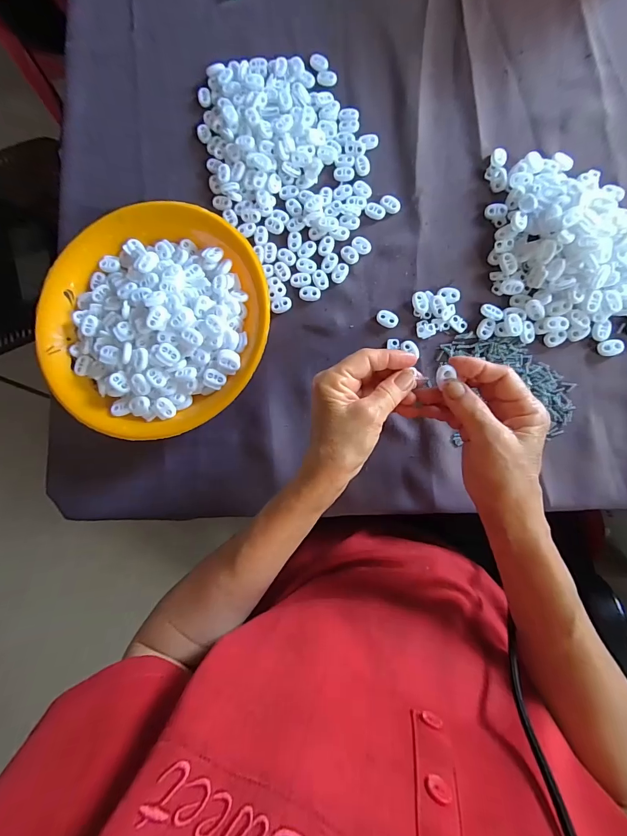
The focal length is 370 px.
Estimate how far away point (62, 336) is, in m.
0.359
